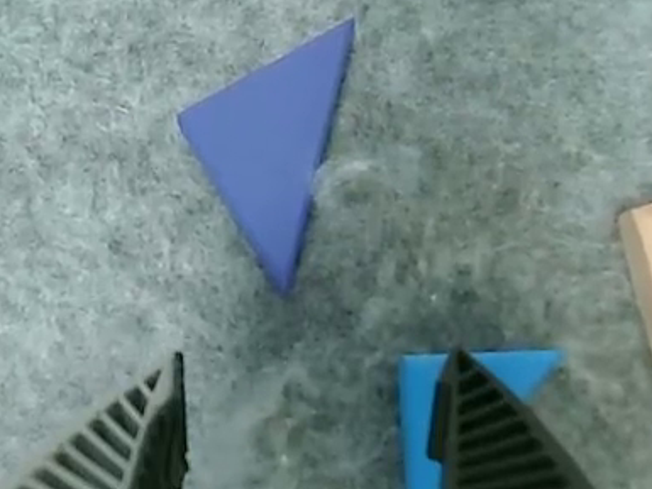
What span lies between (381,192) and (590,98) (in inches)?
2.14

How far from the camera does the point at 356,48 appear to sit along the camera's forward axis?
0.190 m

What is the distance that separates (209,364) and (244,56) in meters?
0.075

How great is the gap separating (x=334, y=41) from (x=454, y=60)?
0.030 metres

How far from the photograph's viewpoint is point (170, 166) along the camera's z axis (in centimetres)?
18.0

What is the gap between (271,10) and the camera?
0.627 ft

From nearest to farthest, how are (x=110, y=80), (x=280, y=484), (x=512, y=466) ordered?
1. (x=512, y=466)
2. (x=280, y=484)
3. (x=110, y=80)

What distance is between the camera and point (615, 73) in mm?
191

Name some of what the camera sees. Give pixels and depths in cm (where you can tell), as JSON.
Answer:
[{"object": "light blue triangle", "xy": [417, 427]}, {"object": "dark blue triangle", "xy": [276, 148], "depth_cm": 17.3}]

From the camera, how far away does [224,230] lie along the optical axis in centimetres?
17.7

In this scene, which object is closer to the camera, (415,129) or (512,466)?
(512,466)

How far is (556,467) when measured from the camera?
97 millimetres

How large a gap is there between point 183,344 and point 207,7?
0.084 meters

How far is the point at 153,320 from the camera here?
0.561ft

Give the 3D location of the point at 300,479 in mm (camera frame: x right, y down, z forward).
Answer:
(-5, 51, 164)

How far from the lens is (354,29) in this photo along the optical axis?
0.624ft

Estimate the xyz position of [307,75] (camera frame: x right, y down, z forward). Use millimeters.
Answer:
(-4, -39, 179)
